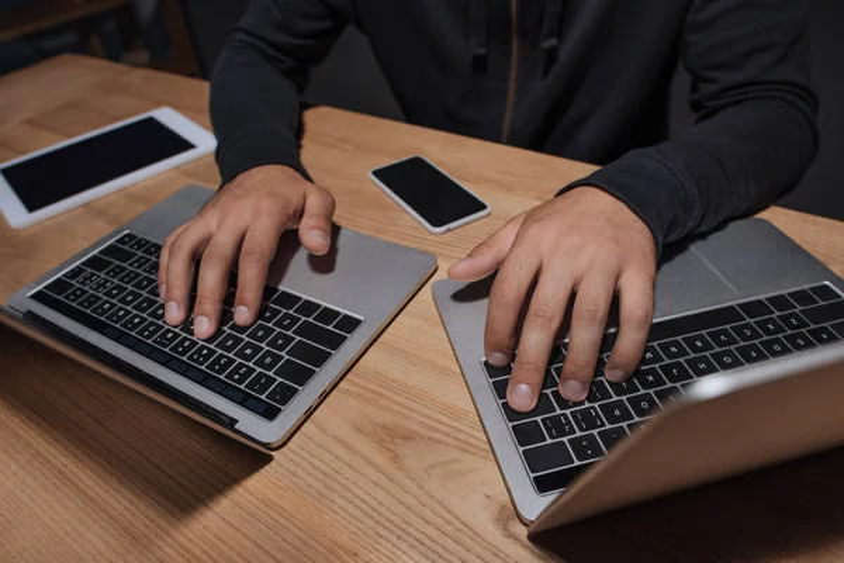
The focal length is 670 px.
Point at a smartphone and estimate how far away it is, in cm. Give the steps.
Location: (429, 194)
Opposite edges: (377, 168), (478, 218)
Span in pixels = √((478 - 377)² + (218 - 168)²) = 113 px
Actual span ≈ 12.2 cm
Depth = focal length · actual span / span in pixels = 670 · 12.2 / 113 = 72.3 cm
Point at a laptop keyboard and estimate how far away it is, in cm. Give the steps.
Location: (215, 359)
Opposite edges: (44, 286), (322, 365)
Span in pixels = √((322 - 44)² + (365 - 286)²) = 289 px
Actual span ≈ 24.1 cm
Depth = focal length · actual span / span in pixels = 670 · 24.1 / 289 = 55.9 cm
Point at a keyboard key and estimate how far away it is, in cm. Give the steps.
Location: (695, 323)
Opposite edges: (647, 338), (740, 313)
Span in pixels = √((740 - 647)² + (338 - 313)²) = 96 px
Actual span ≈ 7.5 cm
Depth = focal length · actual span / span in pixels = 670 · 7.5 / 96 = 52.3 cm
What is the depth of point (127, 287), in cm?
62.0
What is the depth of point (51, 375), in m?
0.56
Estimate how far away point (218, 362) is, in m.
0.53
